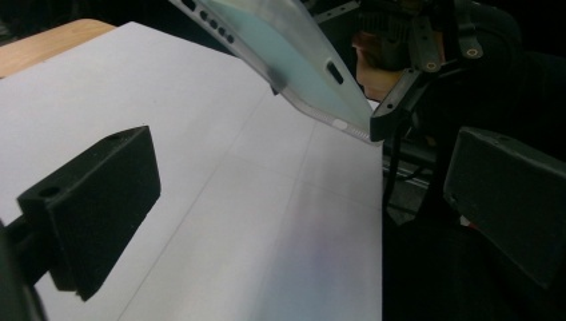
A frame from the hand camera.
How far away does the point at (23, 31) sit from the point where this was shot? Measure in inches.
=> 59.1 inches
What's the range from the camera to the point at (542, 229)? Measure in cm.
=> 6.2 centimetres
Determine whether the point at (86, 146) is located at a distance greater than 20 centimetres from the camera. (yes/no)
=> yes
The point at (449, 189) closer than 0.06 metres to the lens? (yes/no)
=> no
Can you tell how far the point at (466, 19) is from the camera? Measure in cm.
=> 17.0 centimetres
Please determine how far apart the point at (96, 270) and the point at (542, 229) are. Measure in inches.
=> 3.8 inches
